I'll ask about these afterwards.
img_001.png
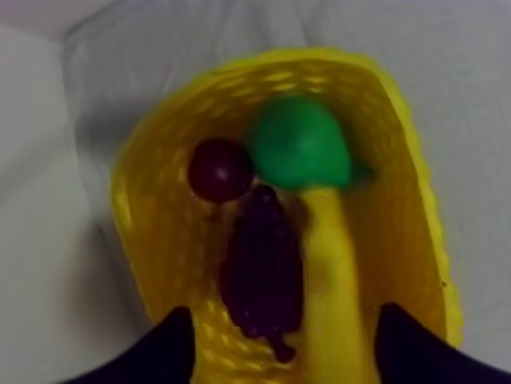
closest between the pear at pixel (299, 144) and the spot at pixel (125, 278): The pear at pixel (299, 144).
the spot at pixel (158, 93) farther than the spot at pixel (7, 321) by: 11.0 centimetres.
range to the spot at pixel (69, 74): 38.4 centimetres.
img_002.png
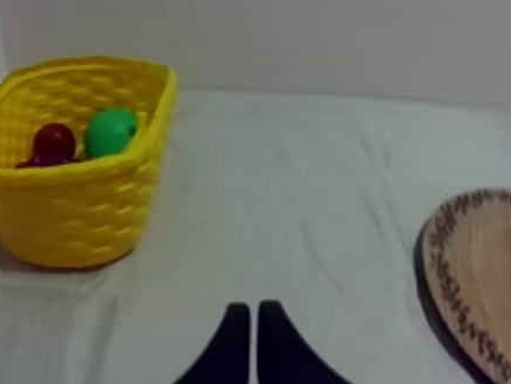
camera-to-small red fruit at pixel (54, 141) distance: 42.7 centimetres.
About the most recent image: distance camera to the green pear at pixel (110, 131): 41.7 centimetres.
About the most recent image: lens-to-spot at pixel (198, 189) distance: 46.0 centimetres.
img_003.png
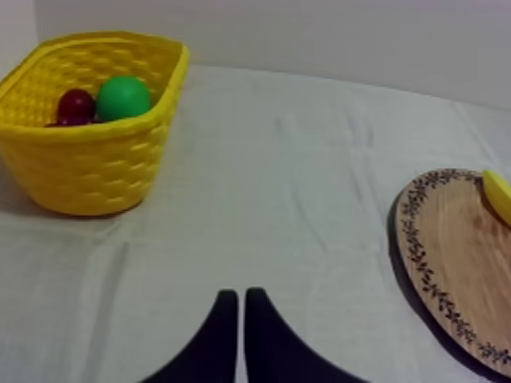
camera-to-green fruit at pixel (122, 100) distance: 40.6 centimetres.
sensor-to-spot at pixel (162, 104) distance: 32.1 centimetres.
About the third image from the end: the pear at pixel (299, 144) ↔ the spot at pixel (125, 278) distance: 25.0 centimetres.
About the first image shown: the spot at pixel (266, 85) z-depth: 24.6 centimetres.
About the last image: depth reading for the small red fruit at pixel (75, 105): 41.7 centimetres.
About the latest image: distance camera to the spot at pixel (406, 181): 44.4 centimetres.
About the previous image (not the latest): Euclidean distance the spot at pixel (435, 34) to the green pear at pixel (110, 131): 47.8 centimetres.
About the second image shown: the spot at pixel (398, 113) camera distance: 60.4 centimetres.
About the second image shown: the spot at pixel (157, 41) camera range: 60.9 centimetres.
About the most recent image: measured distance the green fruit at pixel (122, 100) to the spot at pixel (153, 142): 11.4 centimetres.
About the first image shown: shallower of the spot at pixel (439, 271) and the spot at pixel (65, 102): The spot at pixel (439, 271).
